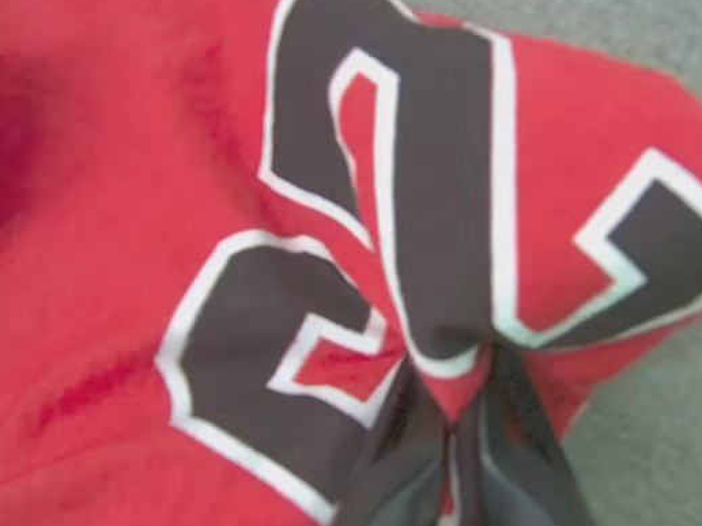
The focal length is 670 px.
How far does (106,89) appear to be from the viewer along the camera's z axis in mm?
138

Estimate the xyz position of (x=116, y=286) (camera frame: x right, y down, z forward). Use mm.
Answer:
(-43, 4, 131)

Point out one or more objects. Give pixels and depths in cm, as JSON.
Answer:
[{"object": "garment", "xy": [61, 383], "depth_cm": 12.7}]

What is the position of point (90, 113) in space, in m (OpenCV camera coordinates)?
(-0.049, -0.029, 0.139)

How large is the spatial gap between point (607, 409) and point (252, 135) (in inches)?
3.53

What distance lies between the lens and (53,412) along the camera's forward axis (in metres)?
0.129

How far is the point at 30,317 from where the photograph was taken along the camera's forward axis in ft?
0.443

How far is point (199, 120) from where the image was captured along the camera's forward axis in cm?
13.2

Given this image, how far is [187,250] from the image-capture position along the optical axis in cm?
12.8

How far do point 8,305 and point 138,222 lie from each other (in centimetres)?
3.1

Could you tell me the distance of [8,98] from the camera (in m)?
0.144

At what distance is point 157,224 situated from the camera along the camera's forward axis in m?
0.131

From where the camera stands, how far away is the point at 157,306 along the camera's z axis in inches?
4.99

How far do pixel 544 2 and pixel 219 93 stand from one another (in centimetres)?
8.0
